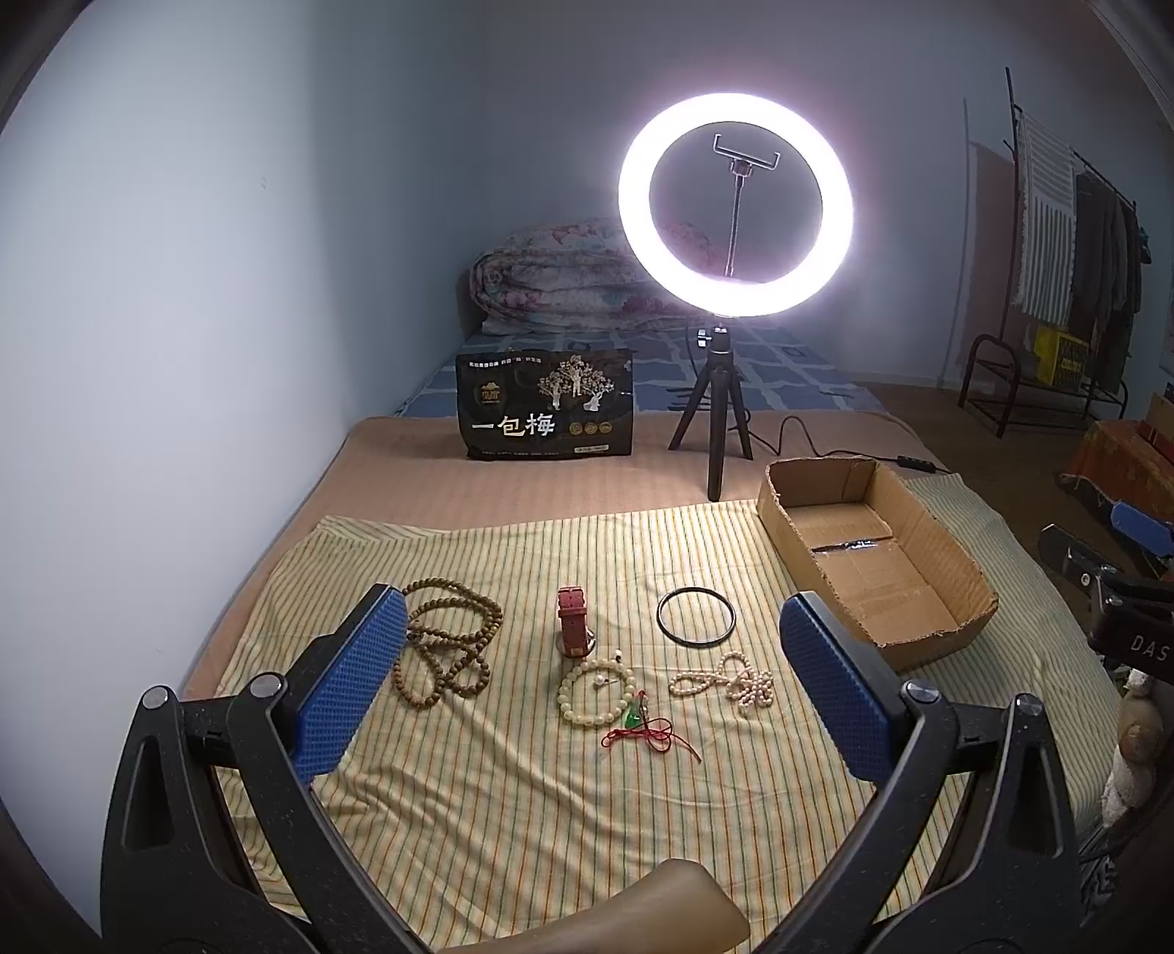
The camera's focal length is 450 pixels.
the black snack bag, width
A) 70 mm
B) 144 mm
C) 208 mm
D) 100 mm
B
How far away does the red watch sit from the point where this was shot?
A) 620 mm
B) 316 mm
B
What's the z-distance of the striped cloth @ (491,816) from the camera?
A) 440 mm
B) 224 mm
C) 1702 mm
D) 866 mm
B
